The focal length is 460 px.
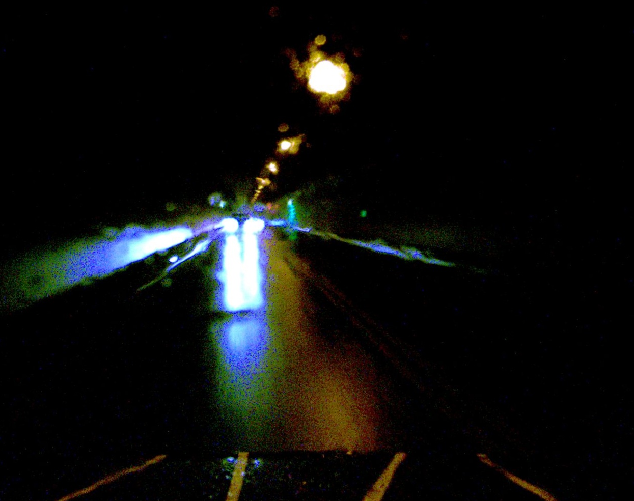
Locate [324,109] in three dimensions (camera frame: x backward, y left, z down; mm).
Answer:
(-15035, -268, -4584)

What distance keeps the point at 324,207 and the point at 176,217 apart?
19.9 meters

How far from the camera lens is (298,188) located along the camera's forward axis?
5633 centimetres

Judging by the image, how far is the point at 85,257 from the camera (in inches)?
372

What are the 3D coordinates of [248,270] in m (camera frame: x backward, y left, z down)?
(-13.31, 1.96, 0.57)

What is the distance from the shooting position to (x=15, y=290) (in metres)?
6.42

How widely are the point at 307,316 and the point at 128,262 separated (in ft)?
24.0

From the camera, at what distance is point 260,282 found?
11037mm

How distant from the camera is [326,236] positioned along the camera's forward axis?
30235 mm

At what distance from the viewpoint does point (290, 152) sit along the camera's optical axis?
1010 inches

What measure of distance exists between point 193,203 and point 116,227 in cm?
1919

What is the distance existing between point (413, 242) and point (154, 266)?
10.6 meters

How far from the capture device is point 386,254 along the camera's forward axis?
17.4m

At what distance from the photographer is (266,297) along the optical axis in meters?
9.19

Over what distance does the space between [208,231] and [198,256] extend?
70.6 feet

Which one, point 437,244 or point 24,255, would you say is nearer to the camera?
point 24,255

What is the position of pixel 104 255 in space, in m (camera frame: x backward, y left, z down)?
(-10.63, 5.09, 0.15)

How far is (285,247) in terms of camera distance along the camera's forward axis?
21967 mm

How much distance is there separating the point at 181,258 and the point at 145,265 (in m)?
2.20
